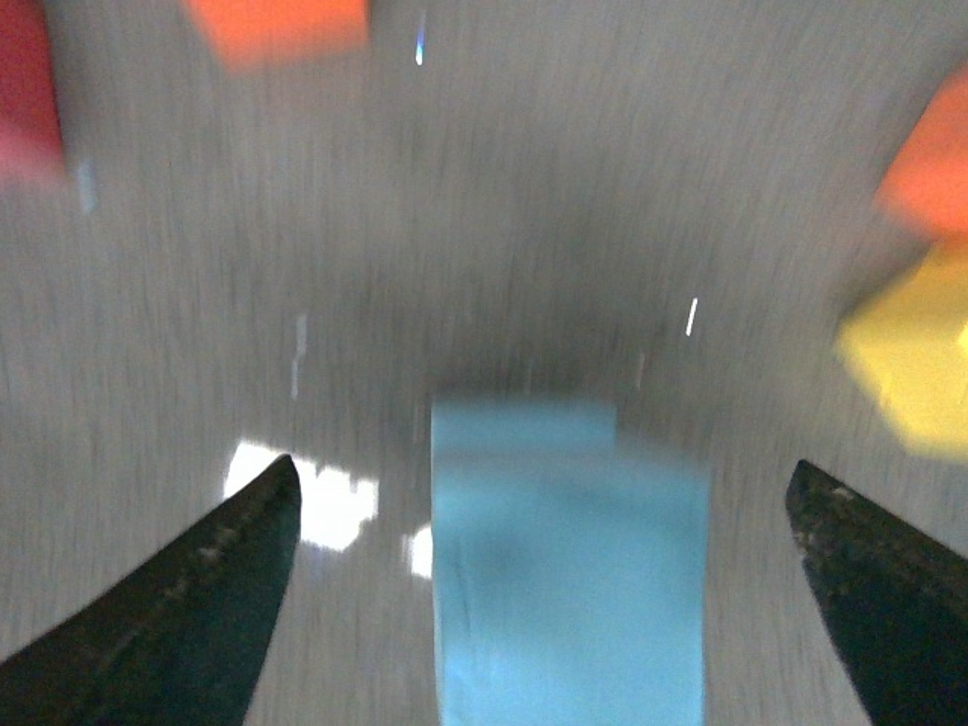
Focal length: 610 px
Relative to the red block at (32, 150), is the yellow block at (926, 389) on the left or the right in the image? right
Is 28 cm forward too far, in the sense that the gripper's fingertips would go past the yellow block at (926, 389)? (yes/no) yes
Should the yellow block at (926, 389) go down or up in the frame in order to reach the red block at (32, 150)? up
